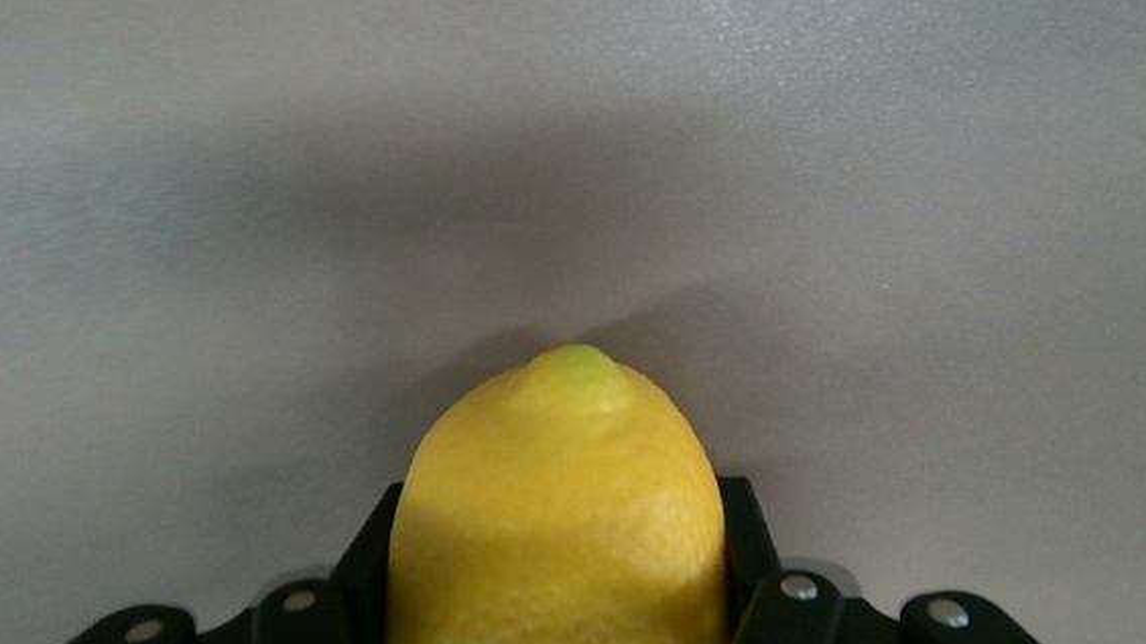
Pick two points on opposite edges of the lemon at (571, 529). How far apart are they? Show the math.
Actual size ≈ 5.3 cm
Edges: (393, 529), (722, 529)
Apparent size = 722 − 393 = 329 px
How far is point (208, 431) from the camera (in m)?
0.165
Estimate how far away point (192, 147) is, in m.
0.156
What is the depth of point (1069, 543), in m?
0.172
